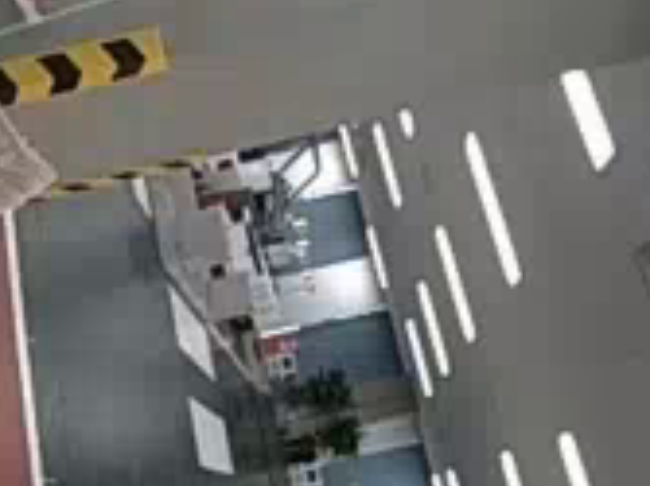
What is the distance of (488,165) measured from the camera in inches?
263.04

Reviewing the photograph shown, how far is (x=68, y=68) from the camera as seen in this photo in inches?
92.79

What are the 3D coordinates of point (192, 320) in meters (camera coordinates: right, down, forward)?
(-1.279, 0.741, 8.078)

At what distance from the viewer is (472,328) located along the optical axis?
881.6cm

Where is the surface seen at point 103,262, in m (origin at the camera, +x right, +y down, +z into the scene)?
(-1.264, 0.109, 4.734)

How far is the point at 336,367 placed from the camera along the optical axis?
50.478ft

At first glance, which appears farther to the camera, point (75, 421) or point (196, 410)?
point (196, 410)

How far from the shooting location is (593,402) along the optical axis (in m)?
5.549

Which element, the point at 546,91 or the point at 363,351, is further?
the point at 363,351

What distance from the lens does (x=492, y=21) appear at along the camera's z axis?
2.654 meters

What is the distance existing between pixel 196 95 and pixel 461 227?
5822 mm

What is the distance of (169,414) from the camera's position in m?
5.778

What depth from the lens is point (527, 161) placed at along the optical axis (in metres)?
5.679

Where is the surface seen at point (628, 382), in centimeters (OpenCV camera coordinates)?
(167.4, 77.3, 484.4)

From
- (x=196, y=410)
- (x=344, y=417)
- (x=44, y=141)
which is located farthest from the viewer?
(x=344, y=417)

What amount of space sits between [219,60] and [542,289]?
13.501 ft

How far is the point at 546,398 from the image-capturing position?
6682mm

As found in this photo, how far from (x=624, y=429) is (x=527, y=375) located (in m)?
1.937

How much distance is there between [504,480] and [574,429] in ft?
10.132

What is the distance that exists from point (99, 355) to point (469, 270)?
188.90 inches

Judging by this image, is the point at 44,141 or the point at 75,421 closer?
the point at 44,141

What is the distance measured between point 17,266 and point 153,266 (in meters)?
3.320

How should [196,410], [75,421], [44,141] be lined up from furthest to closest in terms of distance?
[196,410], [75,421], [44,141]
